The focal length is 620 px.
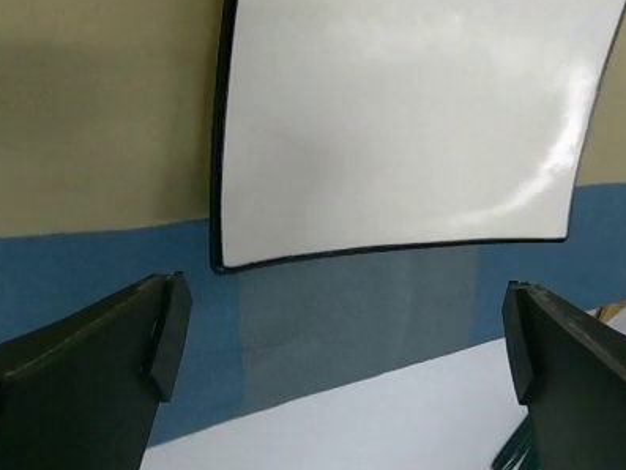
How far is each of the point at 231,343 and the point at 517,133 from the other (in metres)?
0.166

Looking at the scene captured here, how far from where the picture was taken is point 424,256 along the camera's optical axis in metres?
0.294

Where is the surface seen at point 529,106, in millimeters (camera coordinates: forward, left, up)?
(288, -104, 62)

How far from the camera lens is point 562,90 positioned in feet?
0.972

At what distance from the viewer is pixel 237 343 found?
0.251m

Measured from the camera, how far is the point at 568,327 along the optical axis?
0.107 meters

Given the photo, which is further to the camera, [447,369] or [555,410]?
[447,369]

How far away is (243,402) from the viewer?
0.264 metres

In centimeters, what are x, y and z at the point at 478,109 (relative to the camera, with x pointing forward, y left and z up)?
(27.3, -7.5, 5.6)

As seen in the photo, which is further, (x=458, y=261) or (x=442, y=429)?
(x=442, y=429)

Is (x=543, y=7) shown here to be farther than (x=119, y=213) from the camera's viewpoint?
Yes

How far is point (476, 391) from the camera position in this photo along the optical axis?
0.390 meters

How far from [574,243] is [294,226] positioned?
0.214 metres

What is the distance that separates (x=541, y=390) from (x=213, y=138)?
0.127 meters

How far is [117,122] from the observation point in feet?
0.639

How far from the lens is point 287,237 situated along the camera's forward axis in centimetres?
23.4

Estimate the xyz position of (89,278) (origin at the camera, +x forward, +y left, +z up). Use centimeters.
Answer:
(20.9, 7.3, -1.4)

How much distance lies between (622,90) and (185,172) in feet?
0.865

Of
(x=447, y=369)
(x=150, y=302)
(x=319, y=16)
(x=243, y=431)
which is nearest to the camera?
(x=150, y=302)

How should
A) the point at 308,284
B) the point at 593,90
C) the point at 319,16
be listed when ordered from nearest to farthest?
the point at 319,16 → the point at 308,284 → the point at 593,90

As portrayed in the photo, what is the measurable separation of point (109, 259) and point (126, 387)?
91mm

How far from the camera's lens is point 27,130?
0.596 feet

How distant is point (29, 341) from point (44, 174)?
0.314 ft
